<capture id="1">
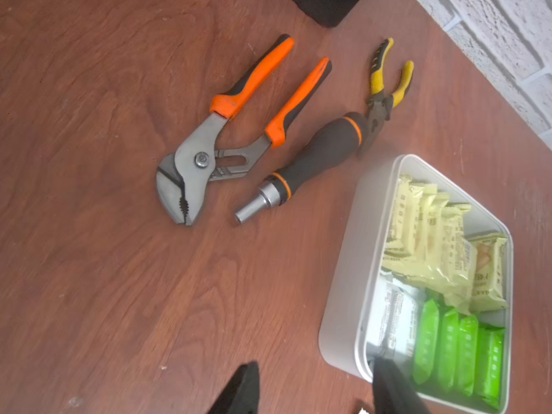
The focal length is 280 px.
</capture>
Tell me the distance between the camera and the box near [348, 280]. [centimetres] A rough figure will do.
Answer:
From the lens, the box near [348, 280] is about 23 cm away.
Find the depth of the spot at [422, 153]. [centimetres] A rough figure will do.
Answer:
In camera coordinates, the spot at [422, 153] has a depth of 34 cm.
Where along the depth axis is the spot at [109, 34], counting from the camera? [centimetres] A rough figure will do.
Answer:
The scene depth at the spot at [109, 34] is 23 cm.
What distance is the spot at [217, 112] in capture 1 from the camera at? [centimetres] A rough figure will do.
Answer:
Looking through the camera, the spot at [217, 112] in capture 1 is about 23 cm away.
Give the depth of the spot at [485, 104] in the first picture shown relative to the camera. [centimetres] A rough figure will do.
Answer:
Along the camera's viewing axis, the spot at [485, 104] in the first picture shown is 43 cm out.
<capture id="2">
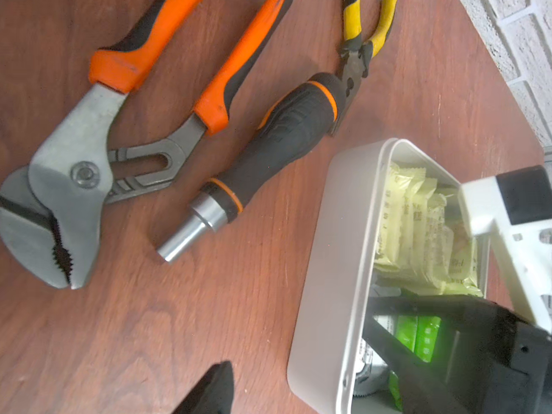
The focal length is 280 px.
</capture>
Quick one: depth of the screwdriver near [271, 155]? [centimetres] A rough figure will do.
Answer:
The estimated depth of the screwdriver near [271, 155] from the camera is 17 cm.
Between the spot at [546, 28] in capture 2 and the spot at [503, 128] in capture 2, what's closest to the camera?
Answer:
Comparing the spot at [546, 28] in capture 2 and the spot at [503, 128] in capture 2, the smaller distance from the camera belongs to the spot at [546, 28] in capture 2.
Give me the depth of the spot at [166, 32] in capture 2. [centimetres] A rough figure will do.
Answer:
Along the camera's viewing axis, the spot at [166, 32] in capture 2 is 15 cm out.
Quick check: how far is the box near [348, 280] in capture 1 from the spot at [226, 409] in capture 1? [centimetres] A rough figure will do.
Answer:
The real-world distance between the box near [348, 280] in capture 1 and the spot at [226, 409] in capture 1 is approximately 18 cm.
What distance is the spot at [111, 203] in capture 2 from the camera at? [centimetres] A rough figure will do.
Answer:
The spot at [111, 203] in capture 2 sits 15 cm from the camera.
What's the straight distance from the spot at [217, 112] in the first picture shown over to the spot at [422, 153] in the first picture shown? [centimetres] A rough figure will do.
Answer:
The spot at [217, 112] in the first picture shown and the spot at [422, 153] in the first picture shown are 26 cm apart.
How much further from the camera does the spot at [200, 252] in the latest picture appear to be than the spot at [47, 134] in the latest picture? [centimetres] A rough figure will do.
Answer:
The extra depth of the spot at [200, 252] in the latest picture over the spot at [47, 134] in the latest picture is 3 cm.
